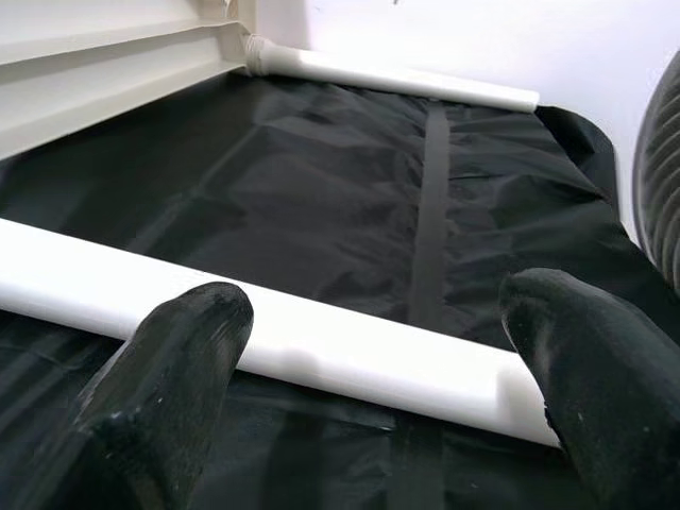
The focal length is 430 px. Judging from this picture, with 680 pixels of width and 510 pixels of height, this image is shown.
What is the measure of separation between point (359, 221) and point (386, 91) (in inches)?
10.87

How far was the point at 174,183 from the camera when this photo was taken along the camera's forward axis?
0.261m

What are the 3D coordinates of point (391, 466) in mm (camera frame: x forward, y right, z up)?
(140, 17, -71)

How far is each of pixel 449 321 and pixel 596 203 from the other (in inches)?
7.05

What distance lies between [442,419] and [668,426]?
0.323 ft

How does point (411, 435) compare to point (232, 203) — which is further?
point (232, 203)

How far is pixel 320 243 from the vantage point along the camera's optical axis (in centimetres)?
22.8

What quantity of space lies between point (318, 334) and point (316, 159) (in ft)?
0.640

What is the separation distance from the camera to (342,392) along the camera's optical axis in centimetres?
15.0

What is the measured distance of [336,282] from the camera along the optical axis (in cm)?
20.3

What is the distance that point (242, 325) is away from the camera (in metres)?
0.098

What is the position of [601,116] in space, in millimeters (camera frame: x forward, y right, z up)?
(483, 296, 151)

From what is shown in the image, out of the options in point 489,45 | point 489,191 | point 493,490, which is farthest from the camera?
point 489,45

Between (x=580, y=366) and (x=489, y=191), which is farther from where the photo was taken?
(x=489, y=191)

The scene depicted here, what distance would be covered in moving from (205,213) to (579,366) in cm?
20.5

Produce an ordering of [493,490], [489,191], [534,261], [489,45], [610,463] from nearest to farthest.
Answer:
1. [610,463]
2. [493,490]
3. [534,261]
4. [489,191]
5. [489,45]

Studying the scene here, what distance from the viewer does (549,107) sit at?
1.560 ft

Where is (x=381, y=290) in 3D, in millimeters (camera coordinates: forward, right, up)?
(203, 20, -19)

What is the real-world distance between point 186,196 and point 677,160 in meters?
0.254

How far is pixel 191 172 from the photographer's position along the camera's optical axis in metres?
0.276

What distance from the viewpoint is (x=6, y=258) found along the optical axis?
0.515 ft

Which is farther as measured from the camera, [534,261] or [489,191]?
[489,191]

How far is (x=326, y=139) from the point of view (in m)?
0.351
